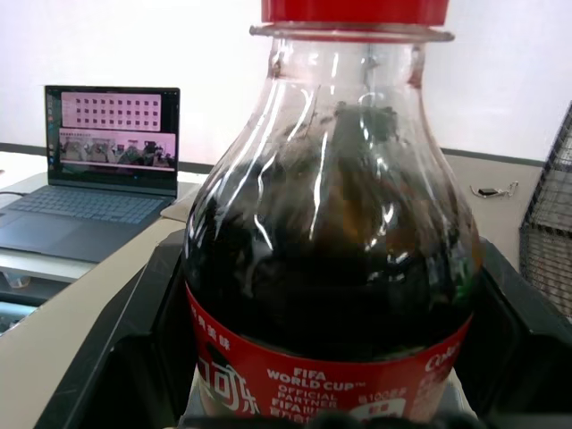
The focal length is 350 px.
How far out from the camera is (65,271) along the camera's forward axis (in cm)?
50.5

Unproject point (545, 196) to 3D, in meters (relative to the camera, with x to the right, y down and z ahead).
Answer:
(0.305, -0.022, 0.410)

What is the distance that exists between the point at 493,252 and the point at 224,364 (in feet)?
0.193

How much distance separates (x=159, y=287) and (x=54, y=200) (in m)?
0.795

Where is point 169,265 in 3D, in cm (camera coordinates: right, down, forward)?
(-2.3, 1.0, 7.0)

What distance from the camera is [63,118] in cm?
76.8

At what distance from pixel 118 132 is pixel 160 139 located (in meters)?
0.095

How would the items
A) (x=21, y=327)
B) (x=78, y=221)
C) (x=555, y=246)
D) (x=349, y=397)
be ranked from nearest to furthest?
(x=349, y=397) < (x=21, y=327) < (x=555, y=246) < (x=78, y=221)

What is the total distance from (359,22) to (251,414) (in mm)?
69

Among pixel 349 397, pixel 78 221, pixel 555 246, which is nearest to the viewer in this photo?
pixel 349 397

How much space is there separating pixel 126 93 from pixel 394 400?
804 millimetres

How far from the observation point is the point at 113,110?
74.1 cm

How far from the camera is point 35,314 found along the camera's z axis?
275 millimetres

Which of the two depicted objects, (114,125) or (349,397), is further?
(114,125)

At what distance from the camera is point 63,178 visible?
80.3 centimetres

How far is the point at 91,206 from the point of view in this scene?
0.697 metres

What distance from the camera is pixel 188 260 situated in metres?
0.065

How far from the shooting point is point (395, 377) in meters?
0.057

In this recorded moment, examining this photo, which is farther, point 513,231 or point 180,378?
point 513,231

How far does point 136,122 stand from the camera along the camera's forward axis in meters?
0.740

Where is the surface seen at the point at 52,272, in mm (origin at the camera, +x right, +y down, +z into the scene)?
(-338, 83, 504)

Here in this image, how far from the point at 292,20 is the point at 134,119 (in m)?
0.771

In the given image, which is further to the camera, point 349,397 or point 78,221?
point 78,221
